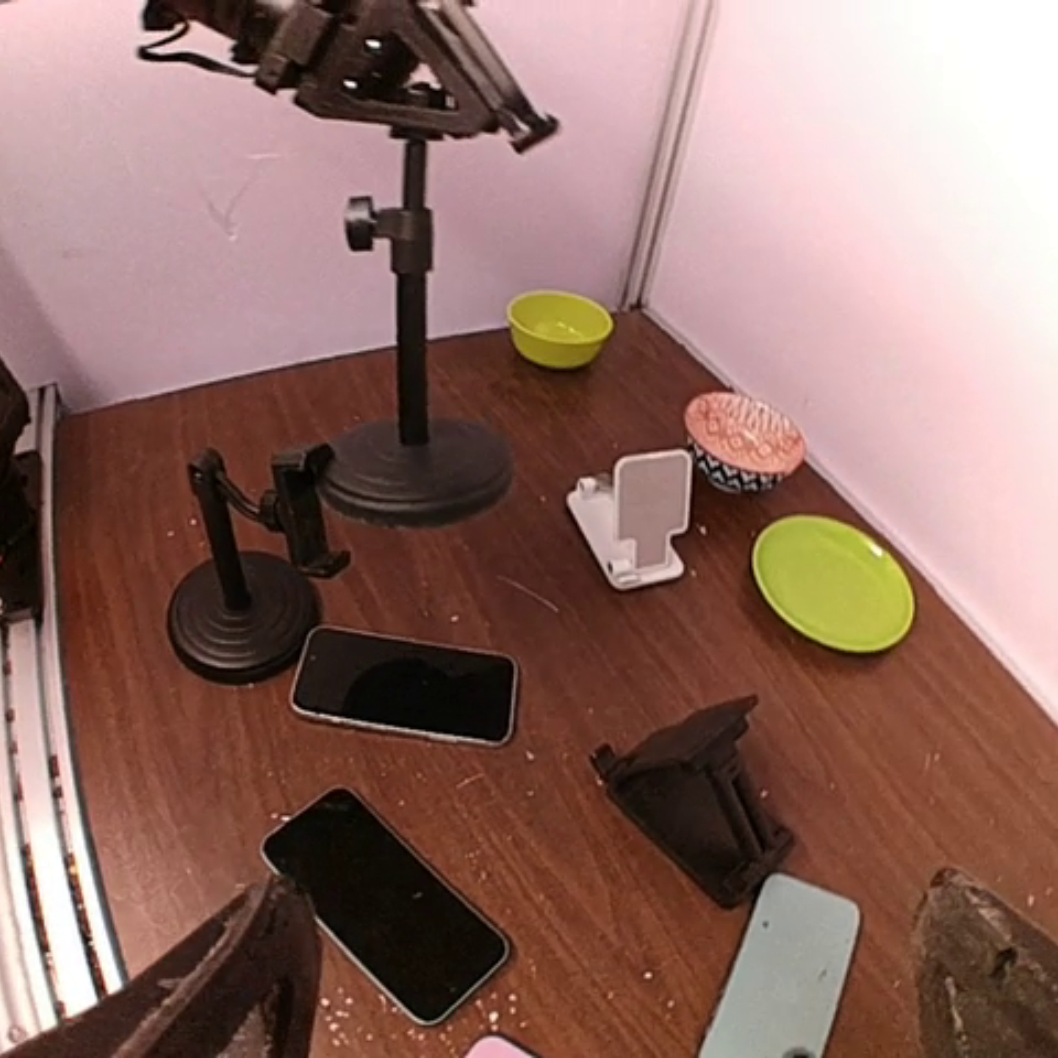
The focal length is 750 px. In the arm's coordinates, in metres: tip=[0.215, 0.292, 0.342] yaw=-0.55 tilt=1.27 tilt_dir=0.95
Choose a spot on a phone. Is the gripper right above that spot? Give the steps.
Phone: pixel (417, 937)
Going straight down, the gripper lands: below the picture
Gap right in the picture ≈ -0.041 m
Gap up in the picture ≈ 0.086 m
Picture right, in the arm's axes = (cos(yaw), sin(yaw)) = (cos(-0.55), sin(-0.55)) = (0.853, -0.523)
Picture up, in the arm's axes = (-sin(yaw), cos(yaw)) = (0.523, 0.853)
Move = gap right * picture right + gap up * picture up = -0.041 * (0.853, -0.523) + 0.086 * (0.523, 0.853) = (0.010, 0.095) m
New position = tip + move = (0.215, 0.292) + (0.010, 0.095) = (0.225, 0.387) m
Distance to move = sqrt(0.010^2 + 0.095^2) = 0.096 m
Lined up (within 0.02 m)? 0.096 >= 0.02, so no
